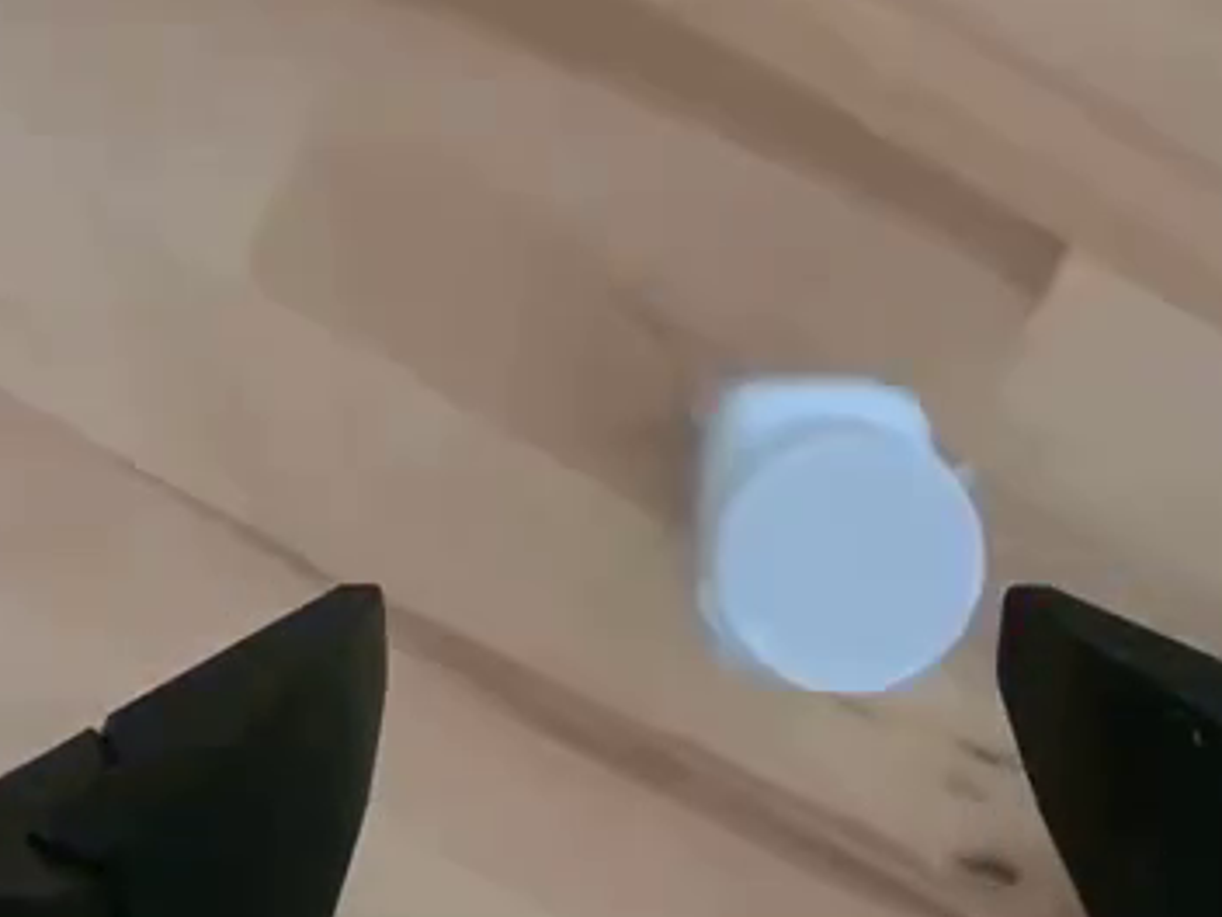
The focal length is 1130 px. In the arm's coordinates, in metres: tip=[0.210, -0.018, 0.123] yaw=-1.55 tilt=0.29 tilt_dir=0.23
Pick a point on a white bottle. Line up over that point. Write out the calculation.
White bottle: pixel (841, 540)
Going straight down, the gripper lands at: (694, 520)
Error right in the image ≈ 0.022 m
Error up in the image ≈ 0.000 m
Image right, in the arm's axes = (cos(yaw), sin(yaw)) = (cos(-1.55), sin(-1.55)) = (0.021, -1.000)
Image up, in the arm's axes = (-sin(yaw), cos(yaw)) = (1.000, 0.021)
Move = error right × image right + error up × image up = 0.022 × (0.021, -1.000) + 0.000 × (1.000, 0.021) = (0.000, -0.022) m
Goal = tip + move = (0.210, -0.018) + (0.000, -0.022) = (0.210, -0.040) m
Length of the move = √(0.000² + (-0.022)²) = 0.022 m
Lined up already (within 0.02 m)? 0.022 ≥ 0.02, so no
